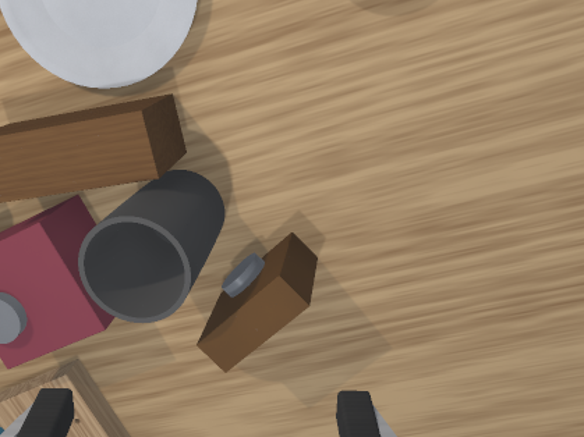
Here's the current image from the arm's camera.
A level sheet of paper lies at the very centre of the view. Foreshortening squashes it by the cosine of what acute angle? 22 deg
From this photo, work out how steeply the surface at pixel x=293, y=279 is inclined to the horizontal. 89 deg
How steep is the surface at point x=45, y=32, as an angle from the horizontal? 19 deg
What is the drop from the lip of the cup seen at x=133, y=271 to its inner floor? 3.8in
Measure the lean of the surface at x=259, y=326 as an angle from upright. 90 deg
